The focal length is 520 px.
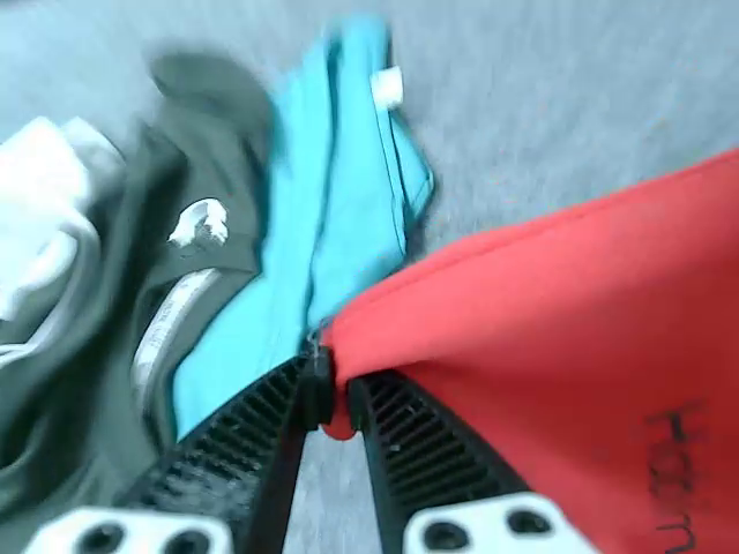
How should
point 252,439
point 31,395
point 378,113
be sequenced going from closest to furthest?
point 252,439
point 31,395
point 378,113

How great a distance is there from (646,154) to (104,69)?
0.37 m

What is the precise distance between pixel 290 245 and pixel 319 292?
0.113 ft

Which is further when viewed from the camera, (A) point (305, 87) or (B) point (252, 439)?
(A) point (305, 87)

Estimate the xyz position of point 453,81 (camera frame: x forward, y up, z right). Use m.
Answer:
(0.308, 0.112, 0.055)

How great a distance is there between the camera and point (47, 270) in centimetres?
27.9

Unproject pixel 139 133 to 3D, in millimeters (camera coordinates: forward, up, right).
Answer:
(344, 90, -143)

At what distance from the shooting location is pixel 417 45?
324 millimetres

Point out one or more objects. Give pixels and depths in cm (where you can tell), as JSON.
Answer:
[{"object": "dark green shirt", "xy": [151, 277], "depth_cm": 28.9}, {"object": "red shirt", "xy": [554, 335]}, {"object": "teal shirt", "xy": [334, 209], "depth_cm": 28.7}]

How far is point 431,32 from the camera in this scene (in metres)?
0.33

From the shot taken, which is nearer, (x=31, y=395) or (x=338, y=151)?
(x=31, y=395)

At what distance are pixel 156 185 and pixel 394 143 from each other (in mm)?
139

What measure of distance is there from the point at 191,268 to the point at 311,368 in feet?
0.61

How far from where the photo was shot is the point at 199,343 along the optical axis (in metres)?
0.28

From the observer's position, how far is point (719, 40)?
27.6 cm

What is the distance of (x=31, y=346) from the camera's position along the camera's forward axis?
10.26 inches

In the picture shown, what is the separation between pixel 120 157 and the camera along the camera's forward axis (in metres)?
0.35

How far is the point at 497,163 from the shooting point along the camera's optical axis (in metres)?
0.28
